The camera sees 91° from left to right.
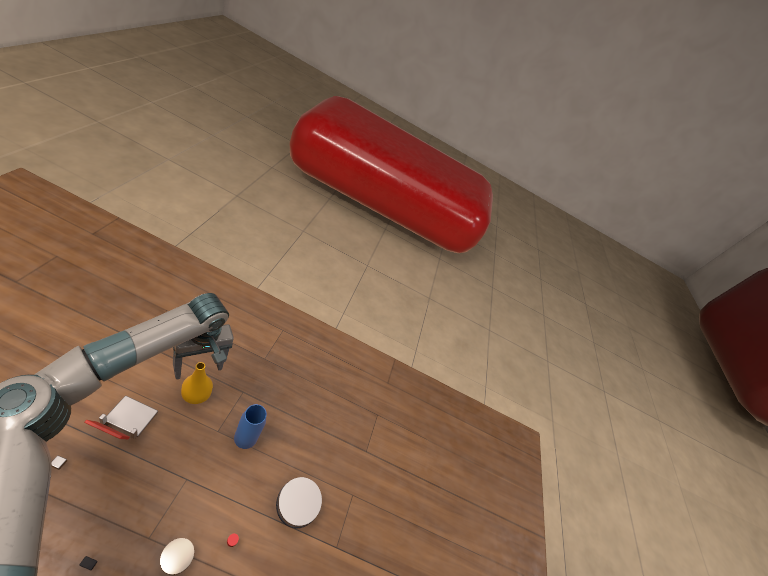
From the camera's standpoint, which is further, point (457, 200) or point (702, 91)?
point (702, 91)

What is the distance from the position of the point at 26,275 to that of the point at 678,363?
5.470 m

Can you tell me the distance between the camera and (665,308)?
5.082 m

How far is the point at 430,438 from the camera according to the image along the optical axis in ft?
4.513

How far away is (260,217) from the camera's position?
3.027 meters

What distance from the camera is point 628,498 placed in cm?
270.3

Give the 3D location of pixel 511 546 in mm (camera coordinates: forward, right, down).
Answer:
(1240, 418, 848)

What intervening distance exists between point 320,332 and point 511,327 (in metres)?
2.417

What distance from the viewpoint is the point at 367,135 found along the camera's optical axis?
10.349 ft

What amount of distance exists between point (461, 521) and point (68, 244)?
1609mm

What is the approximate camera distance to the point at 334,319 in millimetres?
2664

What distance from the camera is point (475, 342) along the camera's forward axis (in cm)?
310.8

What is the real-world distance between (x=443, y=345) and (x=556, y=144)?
3.968m

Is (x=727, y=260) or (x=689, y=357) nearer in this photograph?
(x=689, y=357)

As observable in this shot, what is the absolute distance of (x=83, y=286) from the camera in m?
1.219

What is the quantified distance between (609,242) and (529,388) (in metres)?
3.929

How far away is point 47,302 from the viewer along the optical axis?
1.143 meters

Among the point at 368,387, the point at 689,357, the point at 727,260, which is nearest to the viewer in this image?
the point at 368,387

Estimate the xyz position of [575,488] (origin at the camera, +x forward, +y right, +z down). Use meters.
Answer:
(2.570, 1.303, 1.364)

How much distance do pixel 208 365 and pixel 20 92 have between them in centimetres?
320.8

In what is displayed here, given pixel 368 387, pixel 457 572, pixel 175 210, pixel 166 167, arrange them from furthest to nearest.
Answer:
pixel 166 167 > pixel 175 210 > pixel 368 387 > pixel 457 572

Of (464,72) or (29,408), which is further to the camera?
(464,72)

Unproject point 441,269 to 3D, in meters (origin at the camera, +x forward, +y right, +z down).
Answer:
(3.573, 0.544, -0.175)
